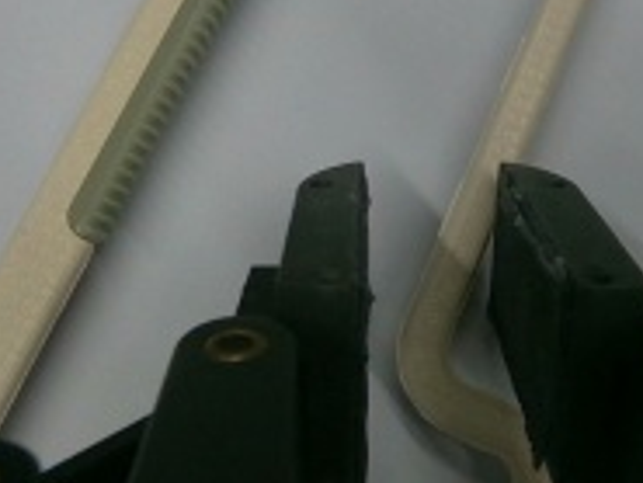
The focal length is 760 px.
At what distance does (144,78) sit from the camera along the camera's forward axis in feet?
0.398

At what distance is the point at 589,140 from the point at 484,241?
2.9 centimetres

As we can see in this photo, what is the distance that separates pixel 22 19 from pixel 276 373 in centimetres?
9.4

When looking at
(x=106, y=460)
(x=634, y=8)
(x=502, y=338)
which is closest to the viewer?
(x=106, y=460)

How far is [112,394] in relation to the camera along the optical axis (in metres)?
0.116

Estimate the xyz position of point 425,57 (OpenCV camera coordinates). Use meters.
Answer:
(0.017, -0.030, 0.120)

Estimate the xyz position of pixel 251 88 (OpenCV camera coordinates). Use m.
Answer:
(-0.011, -0.025, 0.122)

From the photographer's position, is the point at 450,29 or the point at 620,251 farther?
the point at 450,29

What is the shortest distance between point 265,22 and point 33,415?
0.071m

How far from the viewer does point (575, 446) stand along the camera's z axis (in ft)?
0.241

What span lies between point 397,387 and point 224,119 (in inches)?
1.96

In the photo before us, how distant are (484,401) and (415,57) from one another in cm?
5.4

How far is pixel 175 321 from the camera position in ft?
0.384

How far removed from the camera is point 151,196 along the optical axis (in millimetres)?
121

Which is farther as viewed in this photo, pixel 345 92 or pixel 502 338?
pixel 345 92

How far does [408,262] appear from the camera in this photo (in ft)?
0.347

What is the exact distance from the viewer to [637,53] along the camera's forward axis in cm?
11.6

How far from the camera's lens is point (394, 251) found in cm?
11.2

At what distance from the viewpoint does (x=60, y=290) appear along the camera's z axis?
4.63 inches

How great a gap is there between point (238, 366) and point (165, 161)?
63 mm

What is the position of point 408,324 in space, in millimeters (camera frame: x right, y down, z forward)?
(11, 11, 99)

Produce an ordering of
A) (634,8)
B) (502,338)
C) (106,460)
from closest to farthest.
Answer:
1. (106,460)
2. (502,338)
3. (634,8)

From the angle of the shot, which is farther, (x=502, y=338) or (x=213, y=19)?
(x=213, y=19)
